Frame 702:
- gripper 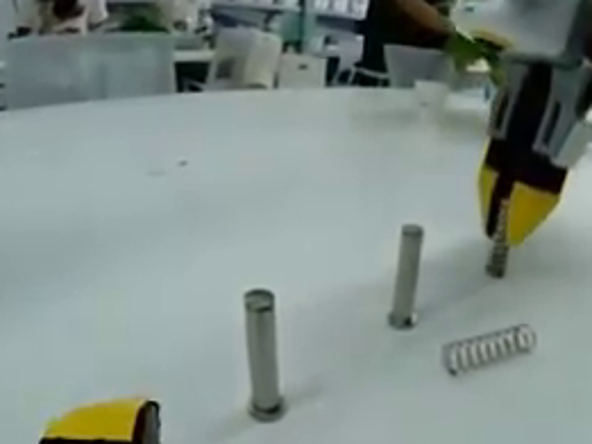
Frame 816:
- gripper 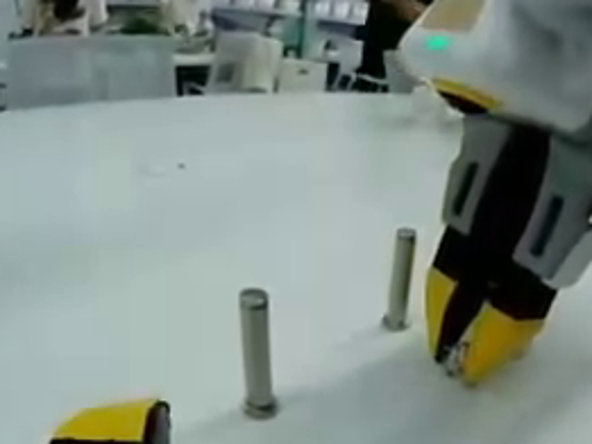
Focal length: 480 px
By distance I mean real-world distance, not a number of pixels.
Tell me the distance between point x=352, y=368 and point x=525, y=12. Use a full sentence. From point x=352, y=368 to point x=525, y=12 it is 18.2 cm.
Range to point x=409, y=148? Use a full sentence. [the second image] Point x=409, y=148 lies at roughly 74.7 cm from the camera.
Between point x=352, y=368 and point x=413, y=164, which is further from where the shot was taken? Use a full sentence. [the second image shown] Between point x=352, y=368 and point x=413, y=164, the one that lies farther from the camera is point x=413, y=164.
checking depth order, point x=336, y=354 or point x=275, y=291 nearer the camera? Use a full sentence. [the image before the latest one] Measured from the camera, the closer of point x=336, y=354 and point x=275, y=291 is point x=336, y=354.
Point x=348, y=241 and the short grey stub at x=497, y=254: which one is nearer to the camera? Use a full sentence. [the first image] Of point x=348, y=241 and the short grey stub at x=497, y=254, the camera is closer to the short grey stub at x=497, y=254.
